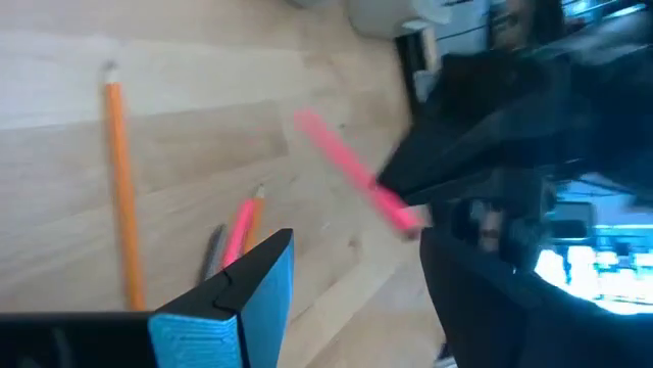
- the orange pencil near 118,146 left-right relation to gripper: Left
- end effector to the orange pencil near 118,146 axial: 91 millimeters
